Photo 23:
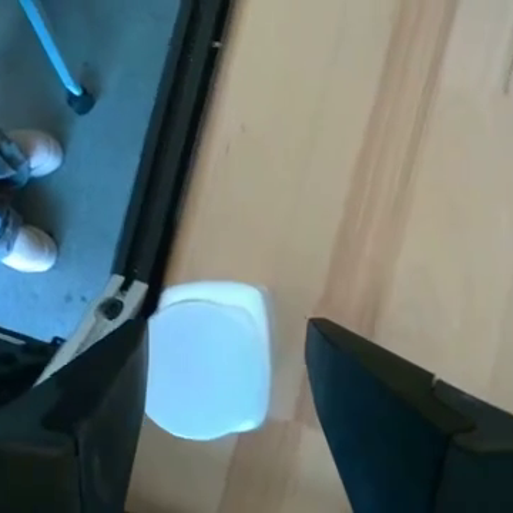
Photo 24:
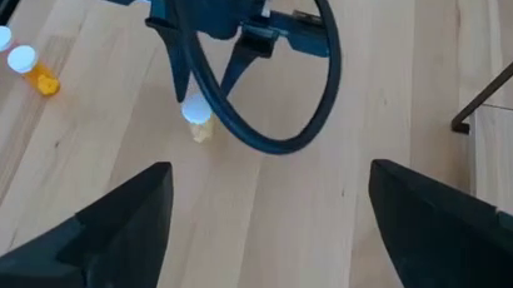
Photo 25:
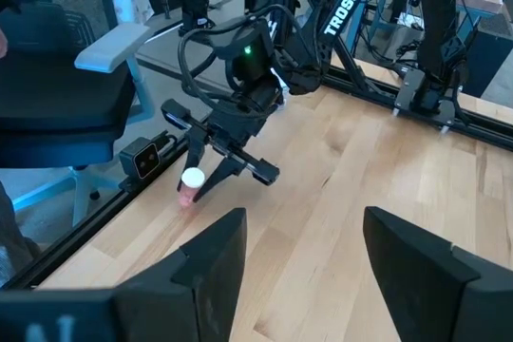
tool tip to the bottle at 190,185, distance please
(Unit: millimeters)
311

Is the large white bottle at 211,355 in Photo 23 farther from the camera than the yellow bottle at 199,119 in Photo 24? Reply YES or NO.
NO

